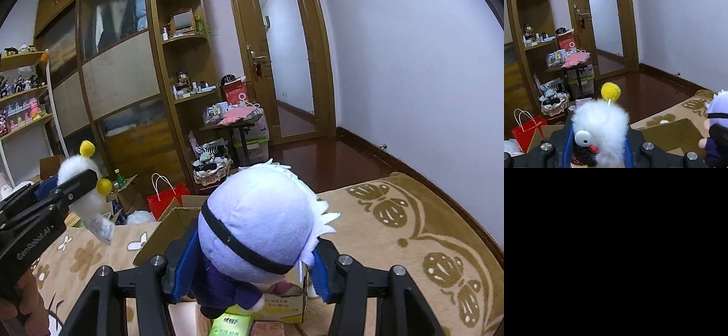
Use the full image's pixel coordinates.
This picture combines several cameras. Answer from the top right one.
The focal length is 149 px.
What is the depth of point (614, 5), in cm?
187.6
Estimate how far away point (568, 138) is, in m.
0.086
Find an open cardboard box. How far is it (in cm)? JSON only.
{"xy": [671, 135], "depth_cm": 31.5}
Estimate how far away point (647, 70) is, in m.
2.132
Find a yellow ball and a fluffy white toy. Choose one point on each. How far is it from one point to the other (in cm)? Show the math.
Yellow ball: pixel (610, 90), depth ≈ 11.1 cm
Fluffy white toy: pixel (601, 135), depth ≈ 8.8 cm
Gap across the image ≈ 2.7 cm
Depth gap = 11.1 - 8.8 = 2.3 cm
Straight-line distance = √(gap across the image² + depth gap²) = √(2.7² + 2.3²) = 3.5 cm
